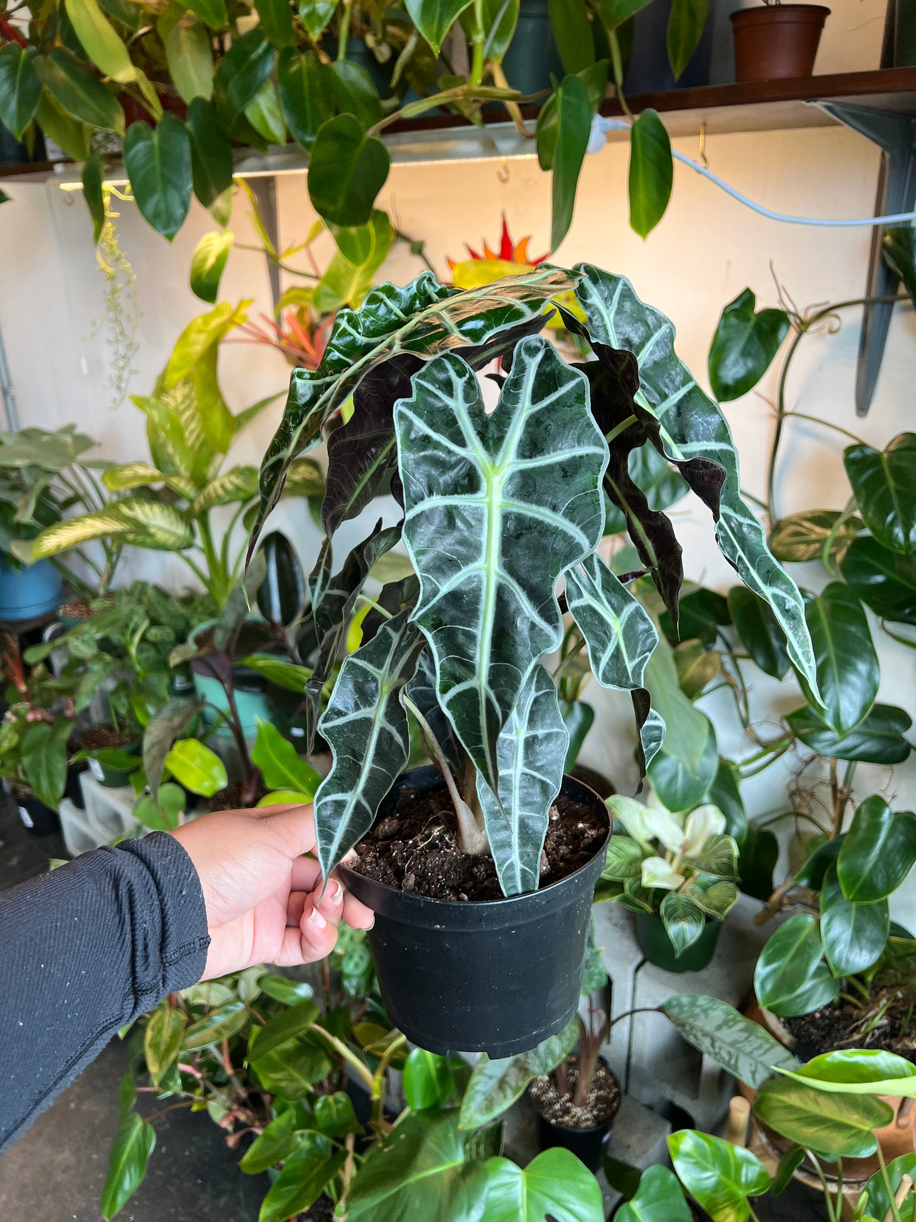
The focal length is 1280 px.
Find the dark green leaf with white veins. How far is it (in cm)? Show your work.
Location: (497, 527)
Opposite edges: (490, 787), (523, 340)
Span in pixels = sqrt((523 - 490)**2 + (787 - 340)**2) = 448 px
Physical span ~ 23.1 cm
Depth = focal length * physical span / span in pixels = 1280 * 23.1 / 448 = 66.0 cm
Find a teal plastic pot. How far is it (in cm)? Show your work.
Location: (665, 950)
Opposite edges: (636, 936), (715, 952)
Span in pixels = sqrt((715 - 636)**2 + (952 - 936)**2) = 81 px
Physical span ~ 9.6 cm
Depth = focal length * physical span / span in pixels = 1280 * 9.6 / 81 = 151.7 cm
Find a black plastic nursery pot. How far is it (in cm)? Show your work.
Location: (480, 954)
Opposite edges: (375, 963), (585, 938)
Span in pixels = sqrt((585 - 375)**2 + (963 - 938)**2) = 211 px
Physical span ~ 14.3 cm
Depth = focal length * physical span / span in pixels = 1280 * 14.3 / 211 = 86.7 cm
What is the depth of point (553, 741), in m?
0.746
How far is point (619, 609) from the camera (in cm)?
77.9
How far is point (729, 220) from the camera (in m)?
1.452
